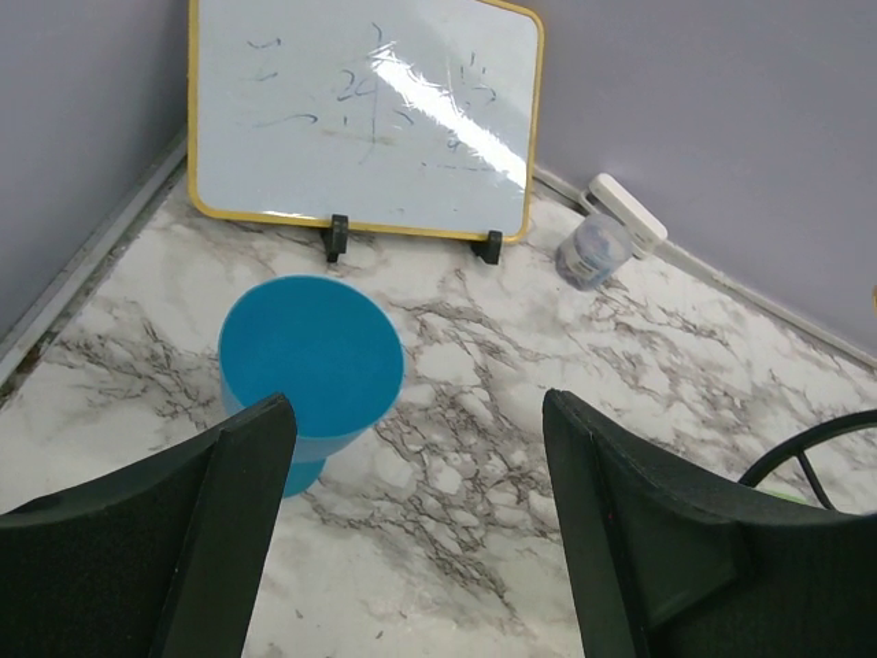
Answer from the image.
The fingertips would draw even with the blue bowl seen at (306, 339) after a forward move of 4.3 inches.
The lateral shift required before the jaws line up with the blue bowl seen at (306, 339) is 2.7 inches left.
